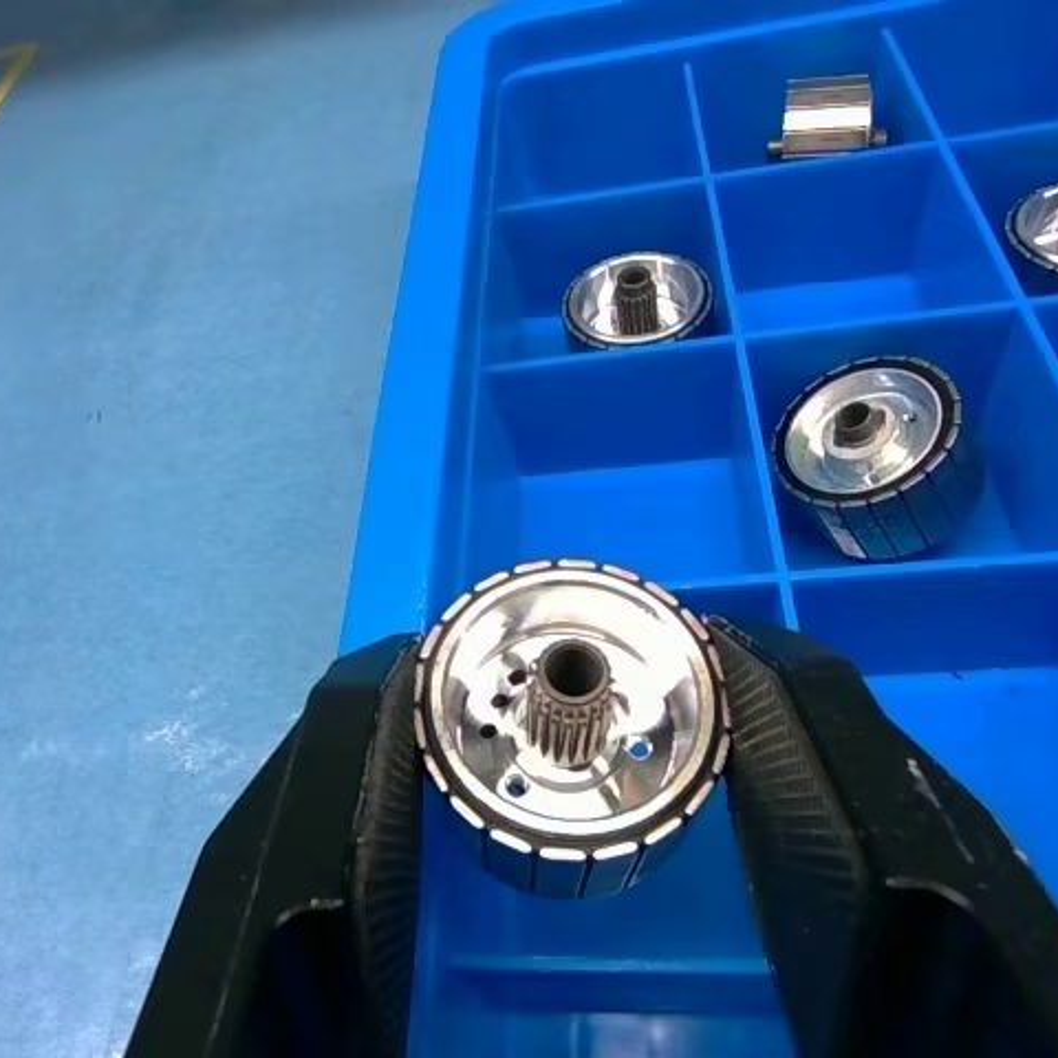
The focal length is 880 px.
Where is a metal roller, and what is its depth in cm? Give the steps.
Location: (571, 684)
Edges: (573, 560), (573, 895)
Apparent size = 895 - 560 = 335 px
Real size ≈ 3.9 cm
Distance from the camera = focal length × real size / apparent size = 880 × 3.9 / 335 = 10.2 cm
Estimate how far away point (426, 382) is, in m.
0.154
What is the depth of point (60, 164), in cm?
38.3
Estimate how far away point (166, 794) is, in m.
0.191
